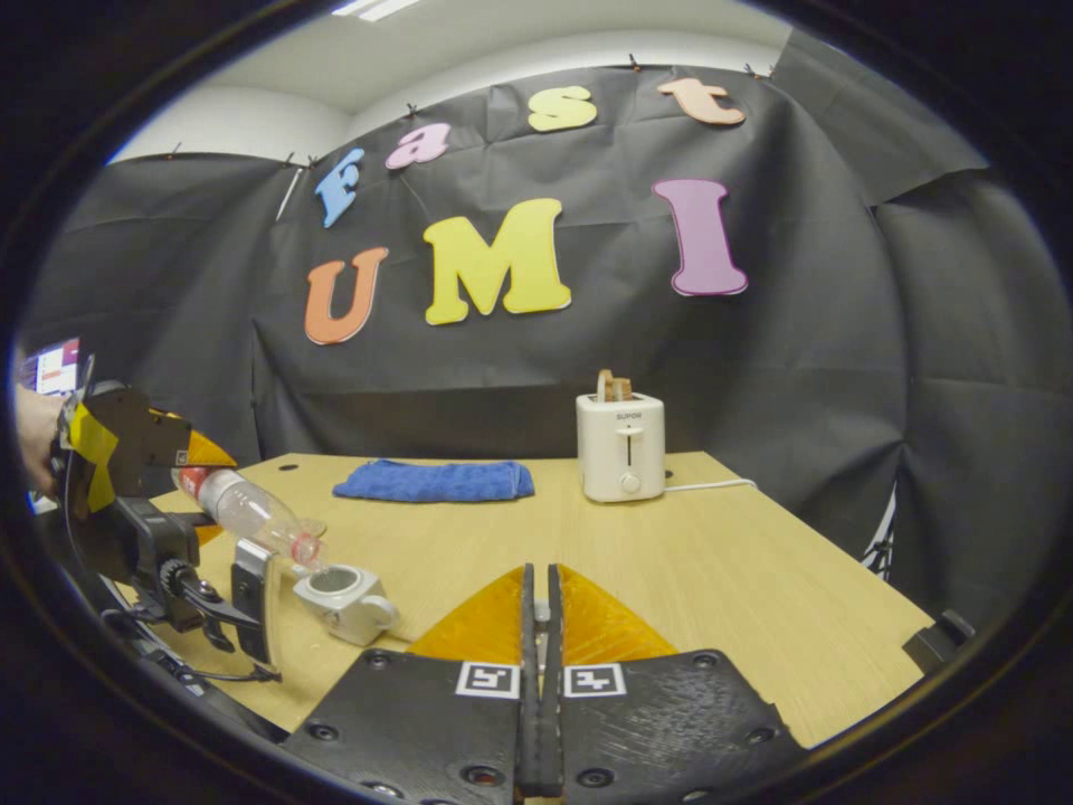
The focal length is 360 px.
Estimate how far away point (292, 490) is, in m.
0.556
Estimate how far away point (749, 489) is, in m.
0.479
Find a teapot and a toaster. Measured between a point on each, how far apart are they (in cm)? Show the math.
Teapot: pixel (343, 599), depth ≈ 17.9 cm
Toaster: pixel (620, 445), depth ≈ 48.6 cm
Difference in the image plane ≈ 25.6 cm
Depth difference = 48.6 - 17.9 = 30.7 cm
Straight-line distance = sqrt(difference in the image plane^2 + depth difference^2) = sqrt(25.6^2 + 30.7^2) = 40.0 cm
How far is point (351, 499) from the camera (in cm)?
53.4
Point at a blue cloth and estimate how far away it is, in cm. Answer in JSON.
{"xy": [434, 480], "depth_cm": 58.9}
